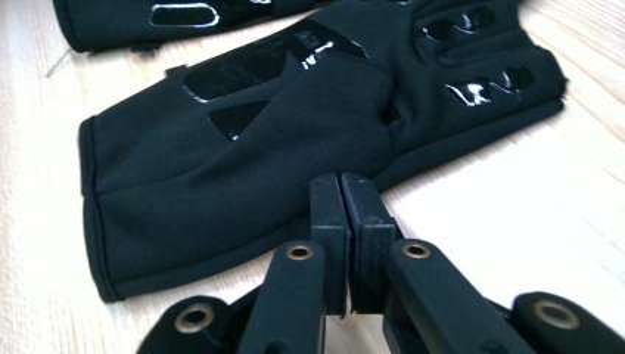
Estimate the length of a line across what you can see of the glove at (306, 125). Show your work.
Actual size ≈ 18.0 cm
Edges: (84, 219), (525, 34)
Apparent size = √((525 - 84)² + (219 - 34)²) = 478 px
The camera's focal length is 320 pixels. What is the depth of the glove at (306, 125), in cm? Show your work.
Depth = focal length × actual size / apparent size = 320 × 18.0 / 478 = 12.1 cm
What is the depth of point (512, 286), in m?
0.099
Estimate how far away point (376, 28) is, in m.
0.133
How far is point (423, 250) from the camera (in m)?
0.066
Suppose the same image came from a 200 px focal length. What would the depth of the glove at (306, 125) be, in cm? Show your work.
Depth = focal length × actual size / apparent size = 200 × 18.0 / 478 = 7.5 cm
